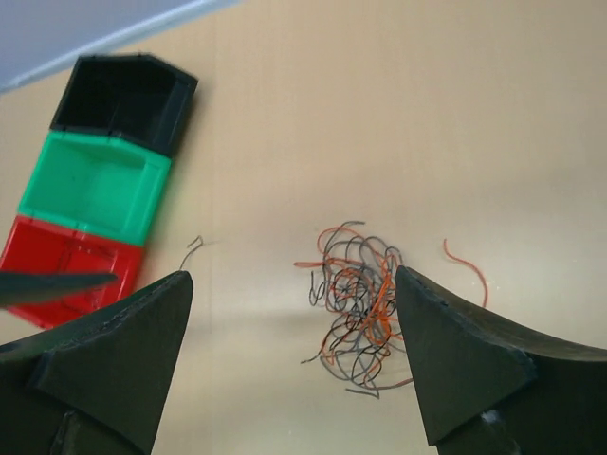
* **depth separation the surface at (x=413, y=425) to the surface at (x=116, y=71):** 0.195 metres
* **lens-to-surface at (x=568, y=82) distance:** 0.365 metres
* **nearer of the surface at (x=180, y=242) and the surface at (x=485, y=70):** the surface at (x=485, y=70)
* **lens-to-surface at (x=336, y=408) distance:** 0.369 metres
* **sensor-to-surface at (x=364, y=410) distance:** 0.359 metres
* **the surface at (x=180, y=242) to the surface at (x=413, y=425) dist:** 0.339 metres
